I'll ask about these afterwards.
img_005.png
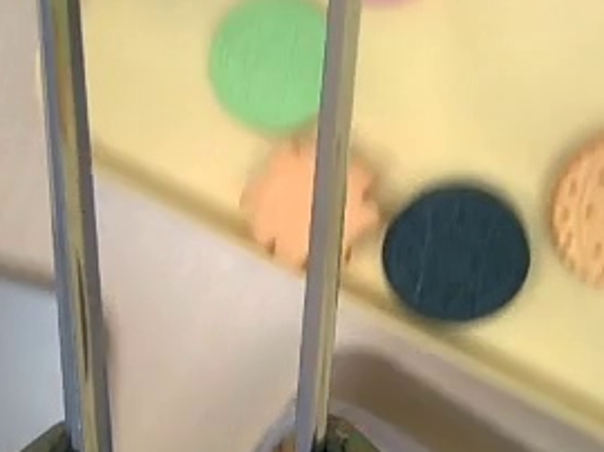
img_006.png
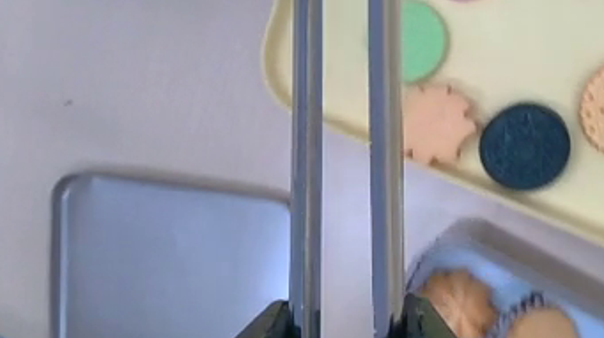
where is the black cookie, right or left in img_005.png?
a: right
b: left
a: right
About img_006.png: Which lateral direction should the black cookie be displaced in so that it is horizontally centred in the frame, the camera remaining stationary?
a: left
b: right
a: left
